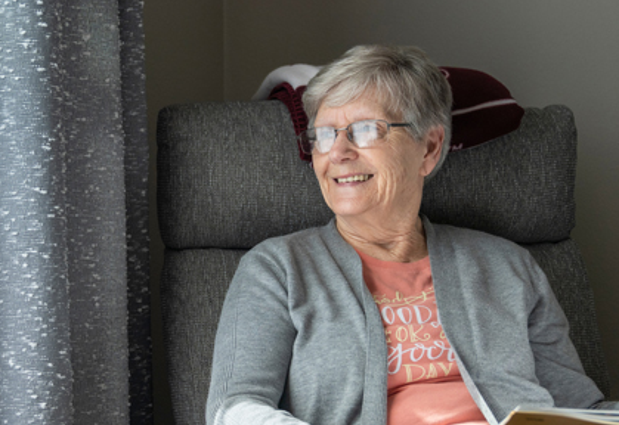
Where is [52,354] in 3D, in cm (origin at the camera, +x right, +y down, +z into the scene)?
(-34, 19, 112)

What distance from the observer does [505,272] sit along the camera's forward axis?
144 centimetres

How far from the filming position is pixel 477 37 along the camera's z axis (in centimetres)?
214

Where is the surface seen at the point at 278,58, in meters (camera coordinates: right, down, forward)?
(-0.08, -0.40, 2.27)

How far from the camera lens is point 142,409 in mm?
1458

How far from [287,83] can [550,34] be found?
2.56 feet

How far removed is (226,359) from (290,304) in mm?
125

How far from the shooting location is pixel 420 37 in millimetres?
2185

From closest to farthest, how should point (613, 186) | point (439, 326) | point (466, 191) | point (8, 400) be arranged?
point (8, 400) < point (439, 326) < point (466, 191) < point (613, 186)

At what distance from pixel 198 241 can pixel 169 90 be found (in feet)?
1.80

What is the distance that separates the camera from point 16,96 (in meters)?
1.11

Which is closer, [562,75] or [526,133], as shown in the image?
[526,133]

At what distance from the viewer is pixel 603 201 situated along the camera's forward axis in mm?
2072

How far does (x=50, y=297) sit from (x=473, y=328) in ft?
2.07

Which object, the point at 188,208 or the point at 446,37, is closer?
the point at 188,208

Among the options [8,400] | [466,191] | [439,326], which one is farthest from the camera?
[466,191]

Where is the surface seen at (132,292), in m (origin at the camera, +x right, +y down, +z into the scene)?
(-0.30, 0.14, 1.44)

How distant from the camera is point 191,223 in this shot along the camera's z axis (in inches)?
60.3

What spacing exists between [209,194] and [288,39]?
0.85 meters

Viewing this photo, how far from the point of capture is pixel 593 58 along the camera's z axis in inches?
81.0

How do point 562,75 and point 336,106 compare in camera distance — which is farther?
point 562,75

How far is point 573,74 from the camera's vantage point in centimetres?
208

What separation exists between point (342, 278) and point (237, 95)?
105 centimetres
